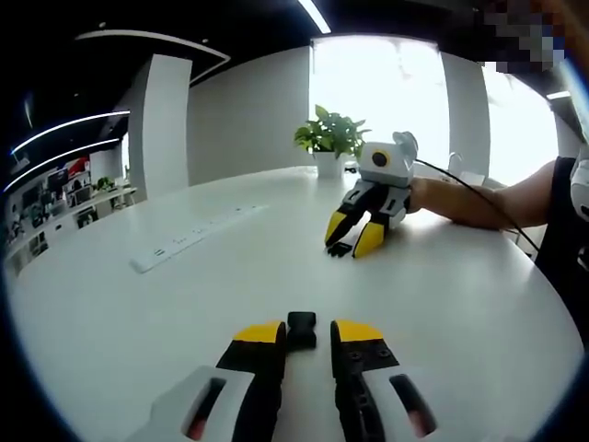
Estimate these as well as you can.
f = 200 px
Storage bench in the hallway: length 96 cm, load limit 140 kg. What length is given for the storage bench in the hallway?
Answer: The storage bench's length is given as 96 cm.
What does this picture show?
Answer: It shows a white table in an office-like room, with two yellow-tipped grippers close to small black objects.
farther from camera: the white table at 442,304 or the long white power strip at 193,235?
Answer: The long white power strip
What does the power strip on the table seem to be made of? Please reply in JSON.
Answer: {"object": "power strip", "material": "plastic"}
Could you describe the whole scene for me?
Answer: A wide white table fills most of the view, with a white power strip, a leafy green plant in a white pot and small black objects on it. Two yellow-tipped gripper fingers reach in from the bottom, and on the right a person's arm is at another yellow-tipped gripper. Behind the table are bright windows, white walls and a dark ceiling with strip lights.
